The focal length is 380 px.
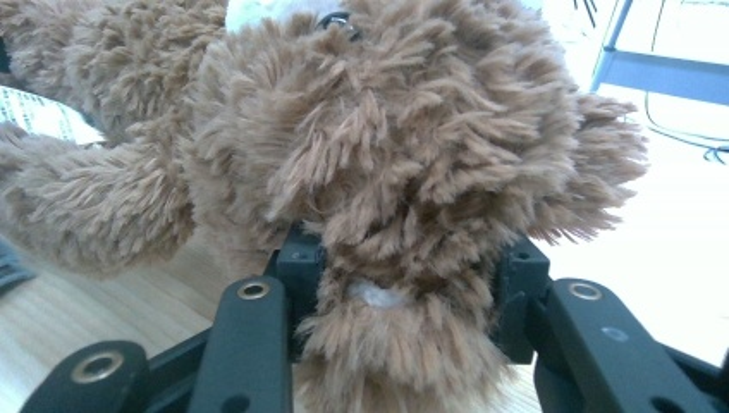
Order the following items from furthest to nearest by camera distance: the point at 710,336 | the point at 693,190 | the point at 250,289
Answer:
1. the point at 693,190
2. the point at 710,336
3. the point at 250,289

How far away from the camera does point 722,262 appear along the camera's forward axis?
263 millimetres

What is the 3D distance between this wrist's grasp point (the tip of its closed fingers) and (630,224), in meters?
0.275

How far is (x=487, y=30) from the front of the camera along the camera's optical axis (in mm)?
66

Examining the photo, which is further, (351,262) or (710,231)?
(710,231)

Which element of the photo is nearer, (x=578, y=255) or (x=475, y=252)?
(x=475, y=252)

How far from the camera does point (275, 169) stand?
0.236ft

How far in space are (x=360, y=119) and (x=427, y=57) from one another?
0.016m

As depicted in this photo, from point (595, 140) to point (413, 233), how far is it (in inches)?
1.85

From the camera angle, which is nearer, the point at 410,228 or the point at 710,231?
the point at 410,228

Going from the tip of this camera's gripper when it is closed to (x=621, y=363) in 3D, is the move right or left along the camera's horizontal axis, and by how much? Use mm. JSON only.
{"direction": "right", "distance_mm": 26}

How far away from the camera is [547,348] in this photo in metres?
0.070

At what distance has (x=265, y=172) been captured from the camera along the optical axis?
0.240 feet

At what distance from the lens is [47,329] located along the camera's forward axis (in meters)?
0.212

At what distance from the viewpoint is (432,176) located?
67mm

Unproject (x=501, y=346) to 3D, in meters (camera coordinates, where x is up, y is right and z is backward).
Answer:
(-0.028, 0.027, -0.074)

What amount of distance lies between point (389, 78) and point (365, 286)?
39 millimetres

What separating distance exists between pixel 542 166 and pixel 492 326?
33mm

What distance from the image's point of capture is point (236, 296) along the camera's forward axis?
0.062 metres

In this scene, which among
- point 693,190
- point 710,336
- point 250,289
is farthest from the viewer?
point 693,190

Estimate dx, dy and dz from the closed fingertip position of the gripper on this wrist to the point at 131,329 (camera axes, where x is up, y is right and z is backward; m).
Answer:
(-0.064, -0.142, -0.100)

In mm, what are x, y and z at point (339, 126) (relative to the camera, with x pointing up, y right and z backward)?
(14, -4, -67)

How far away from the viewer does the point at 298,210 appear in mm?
71

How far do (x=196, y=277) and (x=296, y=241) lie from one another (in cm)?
20.4

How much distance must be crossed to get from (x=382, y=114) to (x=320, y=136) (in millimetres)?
12

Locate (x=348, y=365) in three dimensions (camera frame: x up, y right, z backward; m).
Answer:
(-0.030, -0.003, -0.070)

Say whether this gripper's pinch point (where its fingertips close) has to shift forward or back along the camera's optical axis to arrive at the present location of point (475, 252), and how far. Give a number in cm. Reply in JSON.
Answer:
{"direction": "back", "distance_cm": 4.2}
